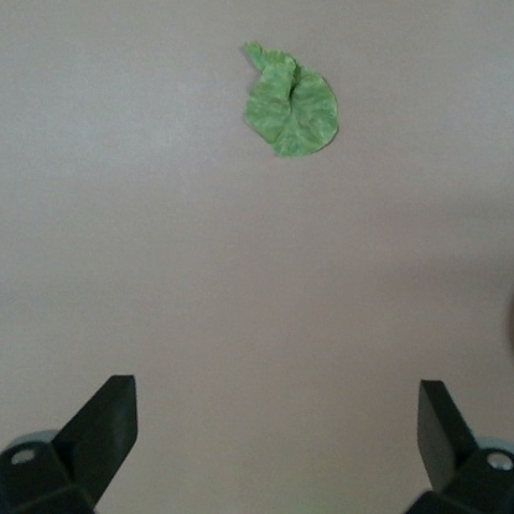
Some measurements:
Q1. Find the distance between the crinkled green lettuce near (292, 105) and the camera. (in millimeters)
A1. Its depth is about 584 mm.

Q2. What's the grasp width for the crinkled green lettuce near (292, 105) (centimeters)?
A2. Just about 10.5 cm.

